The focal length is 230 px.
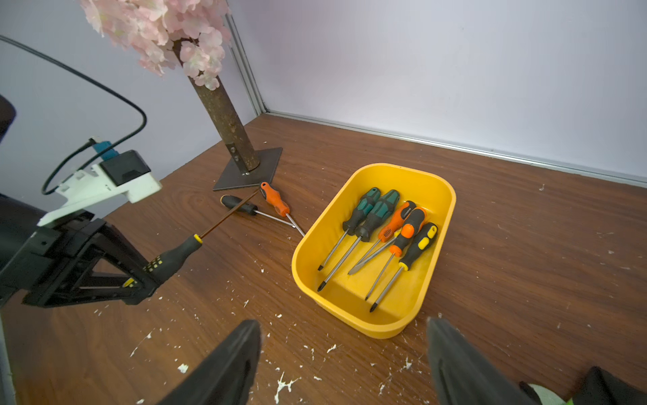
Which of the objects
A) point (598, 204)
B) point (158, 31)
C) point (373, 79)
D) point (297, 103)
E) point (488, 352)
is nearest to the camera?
point (488, 352)

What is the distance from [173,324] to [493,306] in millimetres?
449

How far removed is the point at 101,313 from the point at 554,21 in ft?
2.748

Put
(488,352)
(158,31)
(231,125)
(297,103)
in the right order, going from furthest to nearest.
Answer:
(297,103) → (231,125) → (158,31) → (488,352)

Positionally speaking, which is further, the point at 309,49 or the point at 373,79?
the point at 309,49

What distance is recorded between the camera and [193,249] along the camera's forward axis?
0.995ft

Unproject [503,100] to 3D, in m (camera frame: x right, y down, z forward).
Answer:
(0.318, -0.183, 0.427)

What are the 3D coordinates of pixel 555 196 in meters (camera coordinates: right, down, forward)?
(0.373, -0.012, 0.382)

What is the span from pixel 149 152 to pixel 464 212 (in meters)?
0.780

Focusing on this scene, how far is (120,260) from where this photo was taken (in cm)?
23.5

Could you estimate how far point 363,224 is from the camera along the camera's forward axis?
1.215 feet

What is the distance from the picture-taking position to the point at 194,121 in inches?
27.11

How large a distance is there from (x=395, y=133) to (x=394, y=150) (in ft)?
0.221

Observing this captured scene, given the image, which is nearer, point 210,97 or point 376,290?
point 376,290

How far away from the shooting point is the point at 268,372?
0.906 feet

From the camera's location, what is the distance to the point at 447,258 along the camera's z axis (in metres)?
0.337

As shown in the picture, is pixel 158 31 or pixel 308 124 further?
pixel 308 124

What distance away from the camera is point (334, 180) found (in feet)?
1.702

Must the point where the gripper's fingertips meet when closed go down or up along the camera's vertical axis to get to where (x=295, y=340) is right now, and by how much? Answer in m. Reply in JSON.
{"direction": "down", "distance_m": 0.115}

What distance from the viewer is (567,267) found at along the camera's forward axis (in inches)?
11.83

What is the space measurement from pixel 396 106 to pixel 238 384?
1.900 feet

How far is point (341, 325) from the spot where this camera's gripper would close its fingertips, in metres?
0.227

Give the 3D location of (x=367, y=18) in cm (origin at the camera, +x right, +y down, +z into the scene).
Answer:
(6.9, -36.2, 47.3)

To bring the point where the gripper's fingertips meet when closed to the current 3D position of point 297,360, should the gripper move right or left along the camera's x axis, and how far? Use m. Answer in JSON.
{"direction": "left", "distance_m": 0.051}

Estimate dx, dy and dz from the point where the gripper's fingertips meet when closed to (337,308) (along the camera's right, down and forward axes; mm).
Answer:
(-1, 54, 149)

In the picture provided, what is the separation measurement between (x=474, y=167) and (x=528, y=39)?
0.675ft

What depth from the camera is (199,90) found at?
428 mm
